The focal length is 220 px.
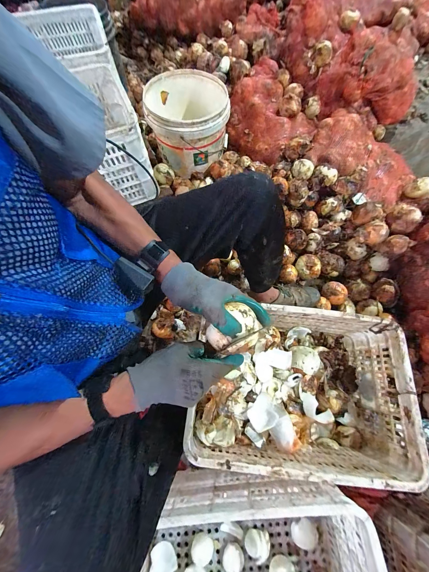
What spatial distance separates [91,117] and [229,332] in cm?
34.5

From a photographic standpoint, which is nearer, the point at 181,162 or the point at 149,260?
the point at 149,260

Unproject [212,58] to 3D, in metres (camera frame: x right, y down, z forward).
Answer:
(-0.006, -1.139, 1.053)

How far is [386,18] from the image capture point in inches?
44.27

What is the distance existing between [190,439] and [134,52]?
2081 millimetres

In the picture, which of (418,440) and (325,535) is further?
(325,535)

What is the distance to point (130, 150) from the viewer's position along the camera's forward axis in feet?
2.209

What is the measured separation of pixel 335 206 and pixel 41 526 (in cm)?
107.3

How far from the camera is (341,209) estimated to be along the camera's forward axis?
0.849m

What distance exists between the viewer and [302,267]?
2.843 ft

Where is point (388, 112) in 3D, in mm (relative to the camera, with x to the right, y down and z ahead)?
(880, -881, 1050)

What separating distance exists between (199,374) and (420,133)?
178.8cm

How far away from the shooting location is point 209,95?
825 millimetres

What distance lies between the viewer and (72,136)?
0.252 m

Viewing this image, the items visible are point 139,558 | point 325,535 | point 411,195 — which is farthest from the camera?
point 411,195

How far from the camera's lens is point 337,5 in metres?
1.196

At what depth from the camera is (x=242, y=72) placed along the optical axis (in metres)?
1.002

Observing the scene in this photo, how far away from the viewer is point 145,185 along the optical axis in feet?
2.660

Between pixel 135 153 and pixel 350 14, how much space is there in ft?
4.045

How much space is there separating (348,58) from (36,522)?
173.9 centimetres

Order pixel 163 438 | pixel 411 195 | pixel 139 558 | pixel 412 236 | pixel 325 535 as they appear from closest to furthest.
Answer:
pixel 139 558, pixel 163 438, pixel 325 535, pixel 412 236, pixel 411 195

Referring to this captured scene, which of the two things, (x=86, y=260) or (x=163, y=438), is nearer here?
(x=86, y=260)

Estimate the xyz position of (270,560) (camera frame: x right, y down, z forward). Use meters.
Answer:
(0.151, 0.732, 0.614)
